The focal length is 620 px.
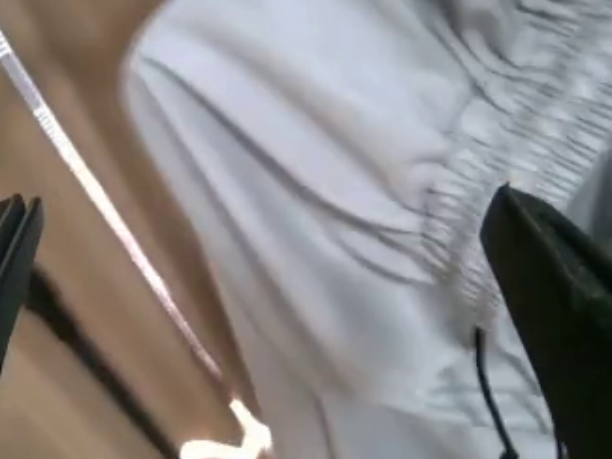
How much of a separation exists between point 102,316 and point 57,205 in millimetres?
203

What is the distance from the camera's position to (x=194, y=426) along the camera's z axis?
1.051 meters

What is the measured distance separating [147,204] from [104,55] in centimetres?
19.5

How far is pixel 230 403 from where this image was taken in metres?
1.052

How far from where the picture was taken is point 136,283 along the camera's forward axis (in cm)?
81.2

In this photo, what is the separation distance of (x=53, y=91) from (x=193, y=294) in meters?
0.365

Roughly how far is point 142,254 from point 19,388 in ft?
0.871

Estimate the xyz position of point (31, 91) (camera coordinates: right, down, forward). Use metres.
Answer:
(-0.285, -0.145, 0.605)

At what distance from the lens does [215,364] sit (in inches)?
38.56

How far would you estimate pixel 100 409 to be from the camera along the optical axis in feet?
2.983

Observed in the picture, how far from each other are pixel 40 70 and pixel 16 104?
4.5 centimetres

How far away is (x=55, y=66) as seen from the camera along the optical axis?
0.612 m

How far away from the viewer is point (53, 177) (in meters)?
0.672

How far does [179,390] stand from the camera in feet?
3.221

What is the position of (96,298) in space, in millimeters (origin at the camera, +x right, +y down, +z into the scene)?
(-287, 93, 808)

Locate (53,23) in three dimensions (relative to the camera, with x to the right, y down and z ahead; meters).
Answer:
(-0.256, -0.211, 0.595)

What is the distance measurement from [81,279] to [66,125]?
22.7 cm

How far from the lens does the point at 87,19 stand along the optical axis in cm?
61.3
